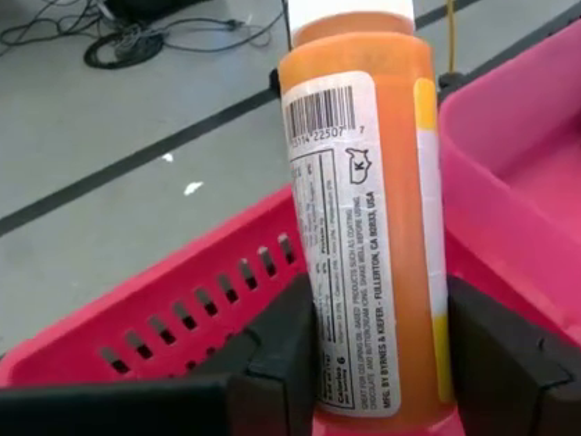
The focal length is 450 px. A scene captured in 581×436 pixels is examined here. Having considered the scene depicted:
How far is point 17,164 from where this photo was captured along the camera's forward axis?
155.3 cm

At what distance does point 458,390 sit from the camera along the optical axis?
0.086 m

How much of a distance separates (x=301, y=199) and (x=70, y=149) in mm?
1654

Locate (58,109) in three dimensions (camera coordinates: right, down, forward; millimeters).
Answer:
(-827, -394, 1704)

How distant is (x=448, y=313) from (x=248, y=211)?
0.061 meters

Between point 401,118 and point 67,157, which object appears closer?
point 401,118

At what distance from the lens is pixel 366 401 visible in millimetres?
83

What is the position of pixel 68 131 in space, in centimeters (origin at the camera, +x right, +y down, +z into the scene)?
(-75.2, -29.8, 161.6)

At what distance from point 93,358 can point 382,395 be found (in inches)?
3.04

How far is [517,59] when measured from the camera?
13.6cm

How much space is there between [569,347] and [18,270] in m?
1.447

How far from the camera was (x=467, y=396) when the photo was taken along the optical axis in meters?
0.081

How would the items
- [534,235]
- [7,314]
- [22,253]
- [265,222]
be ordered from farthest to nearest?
[22,253] > [7,314] > [265,222] > [534,235]

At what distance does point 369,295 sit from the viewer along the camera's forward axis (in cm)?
8.1

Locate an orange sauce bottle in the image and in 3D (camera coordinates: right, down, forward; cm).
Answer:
(357, 195), at (1.2, -0.4, 8.0)

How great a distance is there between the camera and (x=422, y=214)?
0.268ft

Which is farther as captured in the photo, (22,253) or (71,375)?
(22,253)

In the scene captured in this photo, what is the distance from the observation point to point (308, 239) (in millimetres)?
88
